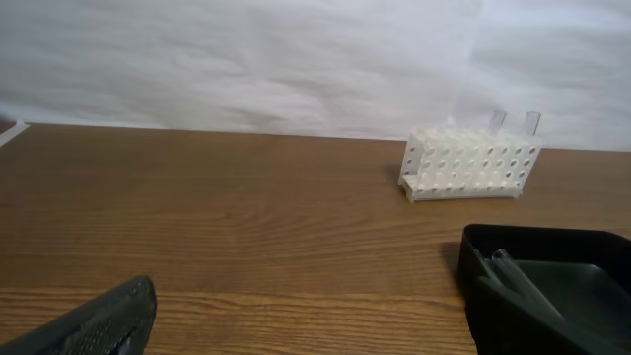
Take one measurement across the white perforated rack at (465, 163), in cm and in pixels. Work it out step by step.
Real size ~ 18.4 cm
Opposite edges: (403, 159), (538, 152)
Apparent size = sqrt((538 - 403)**2 + (159 - 152)**2) = 135 px
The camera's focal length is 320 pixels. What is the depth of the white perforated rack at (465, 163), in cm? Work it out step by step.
Depth = focal length * real size / apparent size = 320 * 18.4 / 135 = 43.6 cm
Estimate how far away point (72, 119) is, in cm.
62.9
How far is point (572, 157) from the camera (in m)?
0.62
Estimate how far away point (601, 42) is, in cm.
55.1
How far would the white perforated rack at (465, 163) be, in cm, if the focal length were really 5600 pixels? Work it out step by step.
Depth = focal length * real size / apparent size = 5600 * 18.4 / 135 = 763.3 cm
